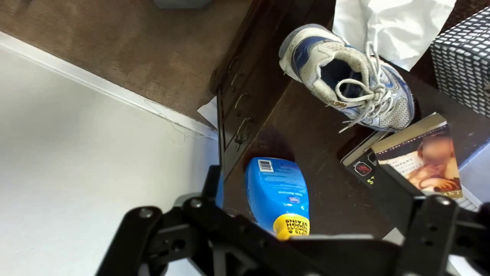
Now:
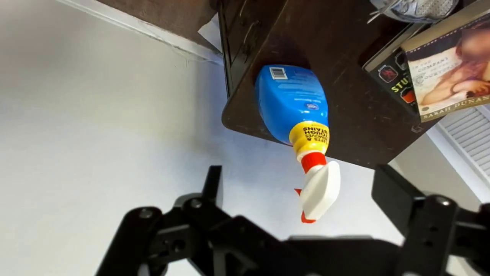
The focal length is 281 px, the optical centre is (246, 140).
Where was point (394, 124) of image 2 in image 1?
[374, 211]
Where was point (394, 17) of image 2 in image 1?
[363, 125]
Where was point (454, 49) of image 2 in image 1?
[416, 152]
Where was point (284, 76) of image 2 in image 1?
[270, 169]
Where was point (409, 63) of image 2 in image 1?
[379, 161]
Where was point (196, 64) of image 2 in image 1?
[193, 140]
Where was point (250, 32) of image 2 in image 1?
[243, 125]
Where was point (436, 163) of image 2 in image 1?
hidden
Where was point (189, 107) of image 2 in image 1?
[183, 181]
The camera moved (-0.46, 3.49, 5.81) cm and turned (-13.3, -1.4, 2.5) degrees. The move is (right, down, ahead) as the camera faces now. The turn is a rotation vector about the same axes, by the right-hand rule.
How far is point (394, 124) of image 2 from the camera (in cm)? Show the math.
Match in image 1: (374, 211)
Lens distortion: small
With the camera's turn undone = (374, 211) rotated by (13.3, 1.4, -2.5) degrees = (380, 139)
Disparity in y = 139 - 124 = 15 px
Pixels from centre = 139 - 140 = -1 px
Depth = (focal length * move down - pixels from centre * move ahead) / disparity = (281 * 3.49 - (-1) * 5.81) / 15 = (980.69 - (-5.81)) / 15 = 986.5 / 15 = 65.8 cm
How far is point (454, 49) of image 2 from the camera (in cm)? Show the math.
Match in image 1: (416, 152)
Lens distortion: small
With the camera's turn undone = (416, 152) rotated by (13.3, 1.4, -2.5) degrees = (428, 78)
Disparity in y = 78 - 49 = 29 px
Pixels from centre = 78 - 140 = -62 px
Depth = (focal length * move down - pixels from centre * move ahead) / disparity = (281 * 3.49 - (-62) * 5.81) / 29 = (980.69 - (-360.22)) / 29 = 1340.91 / 29 = 46.2 cm
